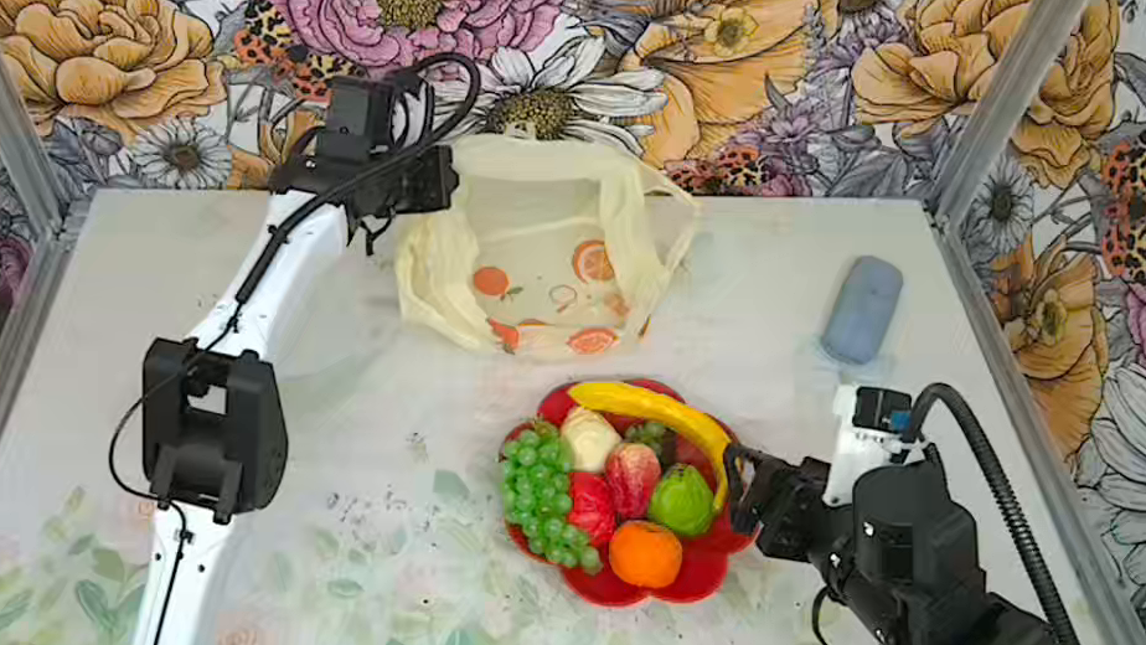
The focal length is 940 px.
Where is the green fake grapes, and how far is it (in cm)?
(536, 465), 88.9 cm
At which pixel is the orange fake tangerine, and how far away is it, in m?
(643, 552), 0.871 m
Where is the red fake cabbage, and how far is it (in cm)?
(592, 509), 89.4 cm
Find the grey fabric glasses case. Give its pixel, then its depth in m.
(858, 321), 1.111 m
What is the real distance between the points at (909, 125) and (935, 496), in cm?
74.4
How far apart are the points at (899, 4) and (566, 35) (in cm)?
37.5
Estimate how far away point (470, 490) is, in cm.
97.6
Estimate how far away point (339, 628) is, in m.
0.884
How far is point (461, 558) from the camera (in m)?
0.931
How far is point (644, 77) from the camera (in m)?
1.128
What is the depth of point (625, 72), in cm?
112.2
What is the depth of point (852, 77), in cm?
113.0
